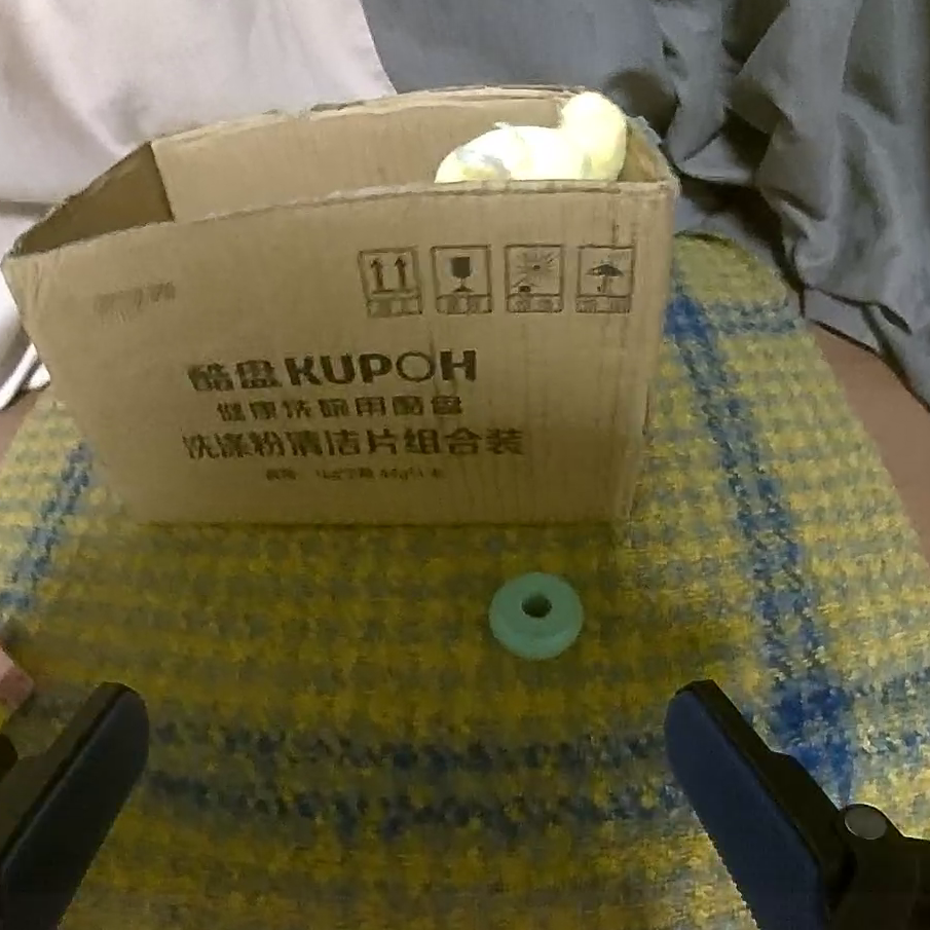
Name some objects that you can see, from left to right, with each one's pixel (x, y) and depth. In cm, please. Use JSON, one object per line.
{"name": "cardboard box", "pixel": [270, 319], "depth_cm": 19.5}
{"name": "teal ring", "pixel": [533, 616], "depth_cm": 23.3}
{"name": "yellow plush toy", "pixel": [589, 140], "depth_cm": 18.6}

